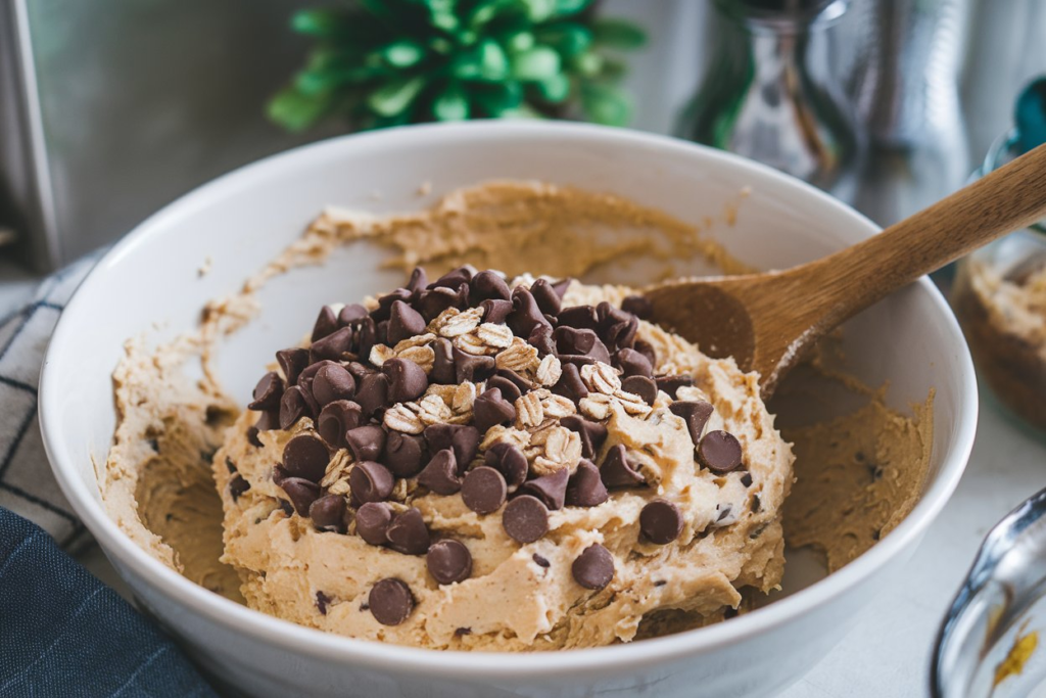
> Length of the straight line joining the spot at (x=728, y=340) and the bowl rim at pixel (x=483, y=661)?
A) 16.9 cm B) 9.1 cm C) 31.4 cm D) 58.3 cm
A
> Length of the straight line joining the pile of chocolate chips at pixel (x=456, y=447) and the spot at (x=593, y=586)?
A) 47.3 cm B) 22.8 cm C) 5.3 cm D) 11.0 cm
C
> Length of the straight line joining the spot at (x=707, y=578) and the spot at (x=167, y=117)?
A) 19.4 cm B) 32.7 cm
B
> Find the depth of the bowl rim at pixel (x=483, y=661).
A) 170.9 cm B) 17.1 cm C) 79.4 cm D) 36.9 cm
D
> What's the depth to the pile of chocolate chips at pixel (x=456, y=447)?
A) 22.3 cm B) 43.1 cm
B
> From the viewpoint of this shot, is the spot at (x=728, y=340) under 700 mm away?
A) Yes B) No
A
